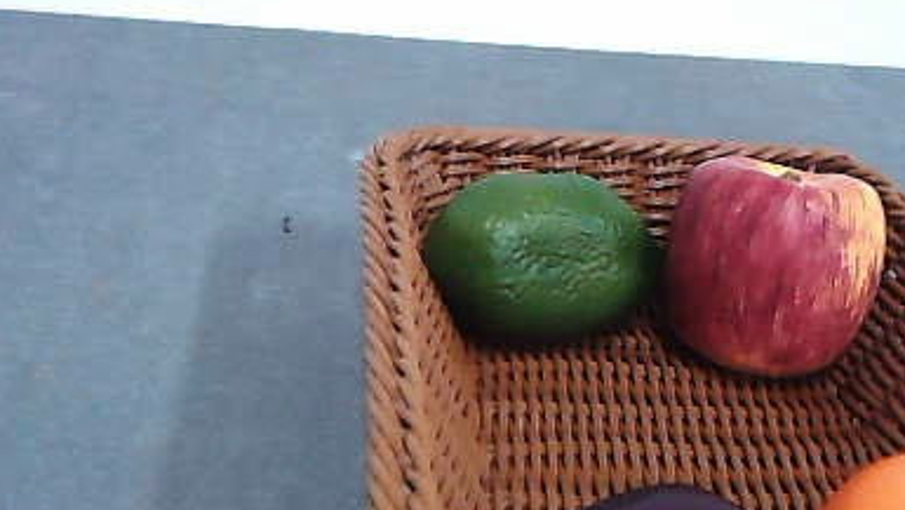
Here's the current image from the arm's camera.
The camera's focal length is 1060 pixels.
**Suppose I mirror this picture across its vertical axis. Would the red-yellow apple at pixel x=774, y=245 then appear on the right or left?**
Left

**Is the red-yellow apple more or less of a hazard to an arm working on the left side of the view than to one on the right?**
Less

